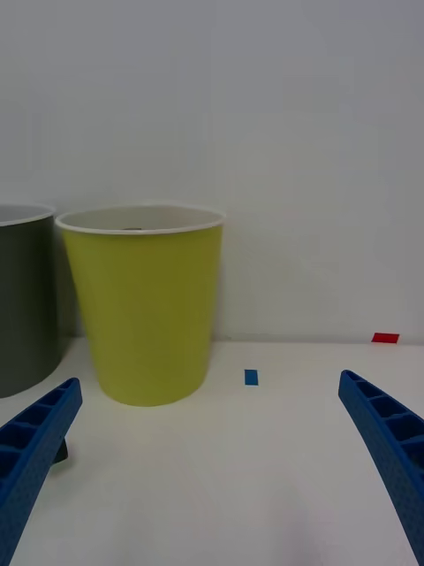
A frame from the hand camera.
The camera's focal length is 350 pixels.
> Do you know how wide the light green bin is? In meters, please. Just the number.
0.166
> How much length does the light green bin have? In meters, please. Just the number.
0.275
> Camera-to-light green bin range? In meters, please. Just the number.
0.376
